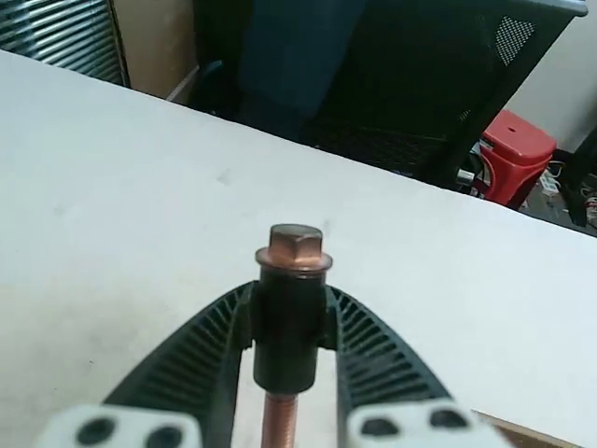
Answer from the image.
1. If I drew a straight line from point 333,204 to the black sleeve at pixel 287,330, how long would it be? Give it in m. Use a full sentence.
Between point 333,204 and the black sleeve at pixel 287,330, the distance is 0.30 meters.
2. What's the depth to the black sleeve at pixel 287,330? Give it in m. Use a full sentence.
The photo places the black sleeve at pixel 287,330 at a depth of 0.13 meters.
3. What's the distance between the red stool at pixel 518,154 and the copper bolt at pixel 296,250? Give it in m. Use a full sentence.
distance from the red stool at pixel 518,154 to the copper bolt at pixel 296,250 is roughly 1.68 meters
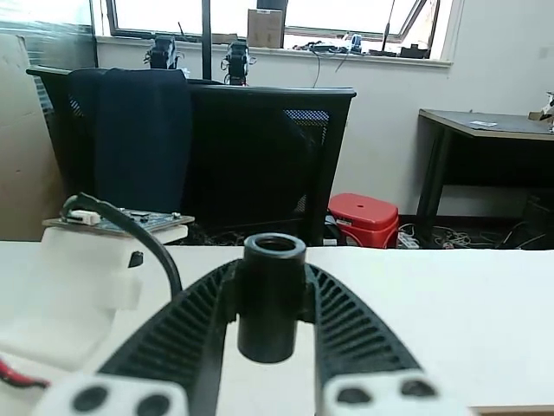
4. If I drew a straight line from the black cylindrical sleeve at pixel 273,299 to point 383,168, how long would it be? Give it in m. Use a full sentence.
Between the black cylindrical sleeve at pixel 273,299 and point 383,168, the distance is 2.61 meters.
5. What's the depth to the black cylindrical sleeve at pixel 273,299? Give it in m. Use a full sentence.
The photo places the black cylindrical sleeve at pixel 273,299 at a depth of 0.13 meters.
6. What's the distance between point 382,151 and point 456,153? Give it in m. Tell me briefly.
distance from point 382,151 to point 456,153 is roughly 0.46 meters
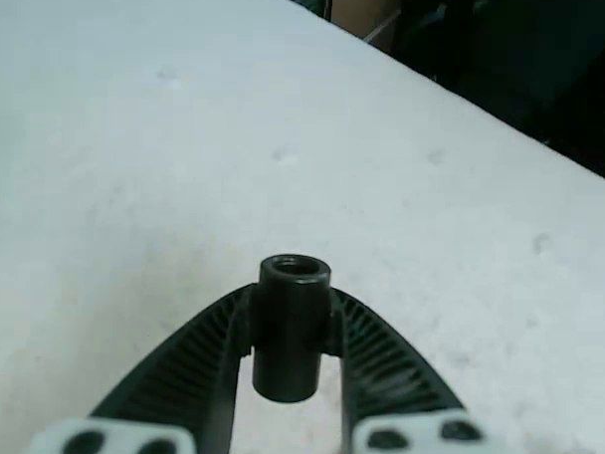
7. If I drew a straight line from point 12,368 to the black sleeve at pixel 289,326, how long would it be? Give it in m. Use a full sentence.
Between point 12,368 and the black sleeve at pixel 289,326, the distance is 0.20 meters.
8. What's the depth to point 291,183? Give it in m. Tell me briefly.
The photo places point 291,183 at a depth of 0.35 meters.
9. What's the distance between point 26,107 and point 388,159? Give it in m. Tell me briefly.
distance from point 26,107 to point 388,159 is roughly 0.29 meters
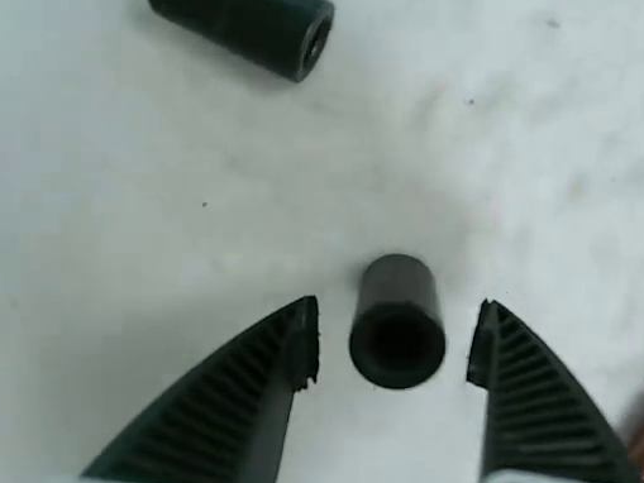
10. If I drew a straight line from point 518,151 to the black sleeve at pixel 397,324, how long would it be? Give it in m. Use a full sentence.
Between point 518,151 and the black sleeve at pixel 397,324, the distance is 0.06 meters.
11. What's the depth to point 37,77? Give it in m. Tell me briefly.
The photo places point 37,77 at a depth of 0.17 meters.
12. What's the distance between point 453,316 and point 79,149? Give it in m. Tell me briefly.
distance from point 453,316 to point 79,149 is roughly 0.12 meters
